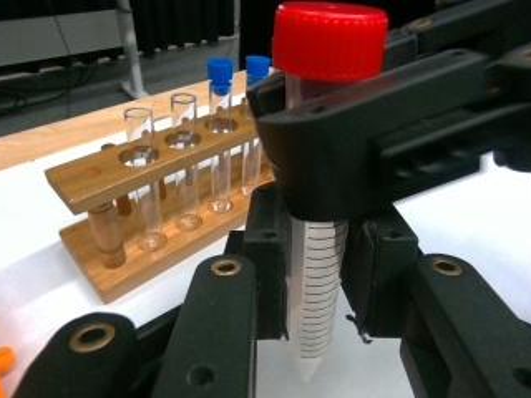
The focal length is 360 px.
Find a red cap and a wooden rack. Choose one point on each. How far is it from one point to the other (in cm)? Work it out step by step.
Red cap: at (327, 33), depth ≈ 5.6 cm
Wooden rack: at (90, 179), depth ≈ 18.7 cm
Offset in the image plane ≈ 10.8 cm
Depth offset = 18.7 - 5.6 = 13.1 cm
Total distance = √(offset in the image plane² + depth offset²) = √(10.8² + 13.1²) = 17.0 cm
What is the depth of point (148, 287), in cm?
24.0
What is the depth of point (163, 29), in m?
2.20
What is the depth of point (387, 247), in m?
0.07
